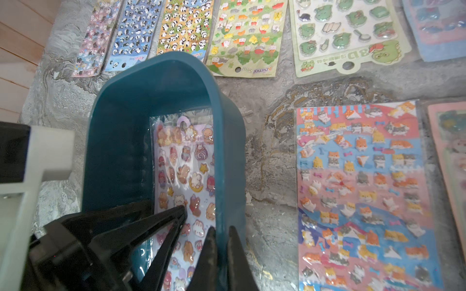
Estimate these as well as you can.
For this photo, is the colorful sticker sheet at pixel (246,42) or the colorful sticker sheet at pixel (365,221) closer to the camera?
colorful sticker sheet at pixel (365,221)
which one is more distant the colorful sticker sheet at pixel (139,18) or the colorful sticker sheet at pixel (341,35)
colorful sticker sheet at pixel (139,18)
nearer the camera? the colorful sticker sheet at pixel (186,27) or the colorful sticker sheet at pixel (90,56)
colorful sticker sheet at pixel (186,27)
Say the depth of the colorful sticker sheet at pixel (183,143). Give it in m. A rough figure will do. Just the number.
0.18
